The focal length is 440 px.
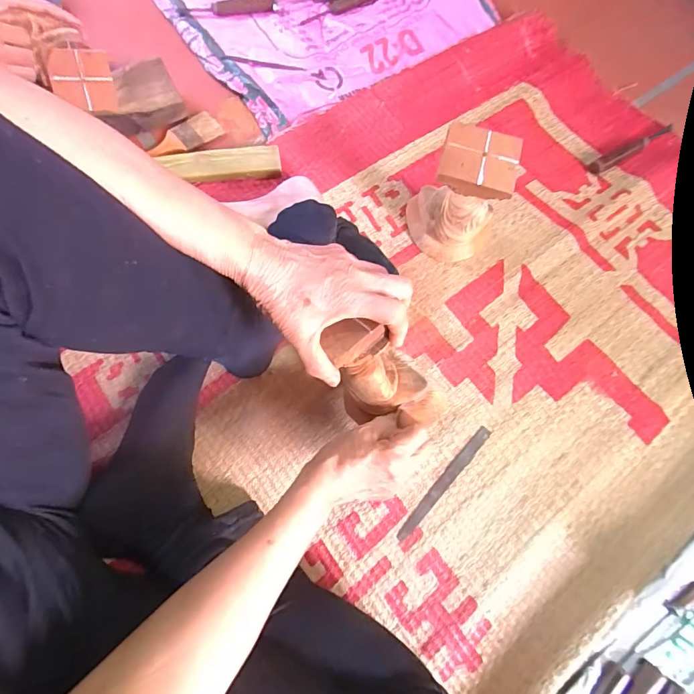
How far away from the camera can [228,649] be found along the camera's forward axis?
0.987 feet

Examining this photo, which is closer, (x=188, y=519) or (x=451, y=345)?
(x=188, y=519)

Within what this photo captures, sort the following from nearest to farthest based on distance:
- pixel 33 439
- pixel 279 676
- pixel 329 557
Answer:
1. pixel 33 439
2. pixel 279 676
3. pixel 329 557

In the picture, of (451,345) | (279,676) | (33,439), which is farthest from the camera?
(451,345)

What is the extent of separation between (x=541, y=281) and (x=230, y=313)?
418 millimetres

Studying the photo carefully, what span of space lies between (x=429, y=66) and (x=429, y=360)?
18.87 inches

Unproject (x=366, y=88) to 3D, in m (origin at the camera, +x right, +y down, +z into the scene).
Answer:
(0.031, -0.400, 0.677)

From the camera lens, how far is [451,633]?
44.6 centimetres

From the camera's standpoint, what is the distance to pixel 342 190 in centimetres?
61.8

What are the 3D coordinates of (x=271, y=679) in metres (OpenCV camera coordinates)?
(-0.057, 0.252, 0.332)

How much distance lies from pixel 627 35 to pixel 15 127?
3.035 ft

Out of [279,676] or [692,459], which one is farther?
[692,459]

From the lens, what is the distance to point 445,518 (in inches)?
19.14

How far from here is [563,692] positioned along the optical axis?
418 mm

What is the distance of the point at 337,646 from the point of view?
0.361m

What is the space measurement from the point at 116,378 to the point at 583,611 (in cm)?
56.5

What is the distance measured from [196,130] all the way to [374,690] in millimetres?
684

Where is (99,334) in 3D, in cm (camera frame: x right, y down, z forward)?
(-15.5, -0.8, 27.3)

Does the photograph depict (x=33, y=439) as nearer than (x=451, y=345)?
Yes

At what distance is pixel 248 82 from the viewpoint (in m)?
0.664

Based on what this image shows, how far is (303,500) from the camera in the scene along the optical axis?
372 mm

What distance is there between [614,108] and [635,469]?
558mm

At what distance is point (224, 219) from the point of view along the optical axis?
0.319 m
